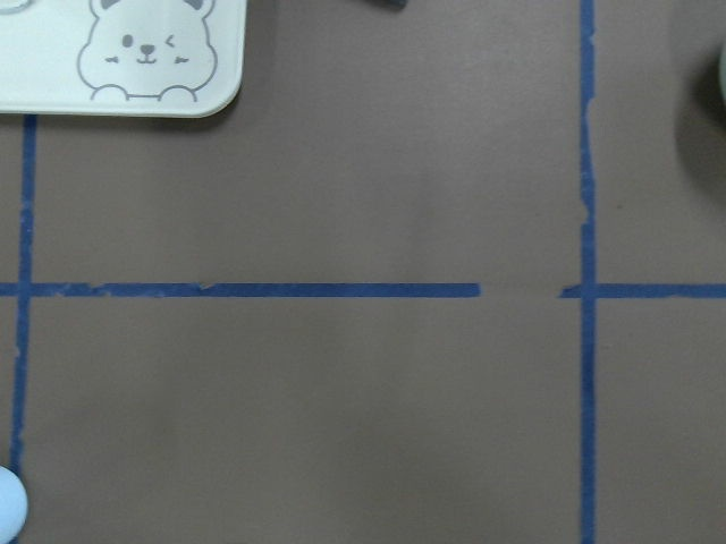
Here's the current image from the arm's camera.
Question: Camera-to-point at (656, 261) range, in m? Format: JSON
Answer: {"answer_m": 0.354}

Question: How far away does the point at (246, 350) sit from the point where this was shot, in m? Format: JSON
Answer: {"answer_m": 0.364}

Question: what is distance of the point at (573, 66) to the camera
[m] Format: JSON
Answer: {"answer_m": 0.364}

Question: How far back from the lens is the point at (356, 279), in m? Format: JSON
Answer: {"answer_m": 0.363}

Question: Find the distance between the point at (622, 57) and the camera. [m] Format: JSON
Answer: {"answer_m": 0.363}

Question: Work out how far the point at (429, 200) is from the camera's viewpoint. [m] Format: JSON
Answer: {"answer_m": 0.364}

